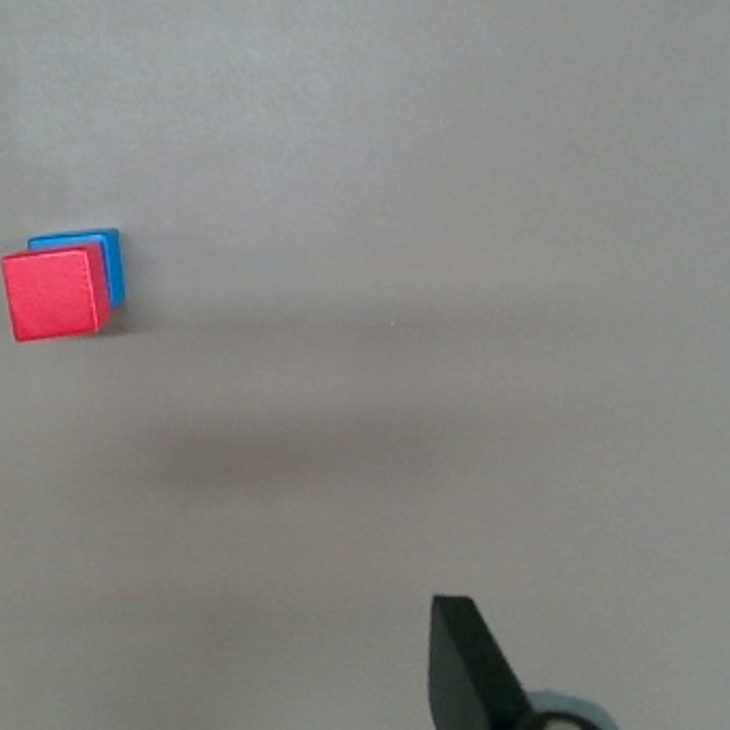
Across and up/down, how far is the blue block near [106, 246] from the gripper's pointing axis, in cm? 7.5 centimeters to the left, 6.1 centimeters up
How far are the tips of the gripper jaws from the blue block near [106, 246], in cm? 36.7 centimeters
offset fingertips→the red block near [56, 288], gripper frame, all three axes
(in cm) 9.4 centimeters to the left, 4.0 centimeters up, 29.4 centimeters forward
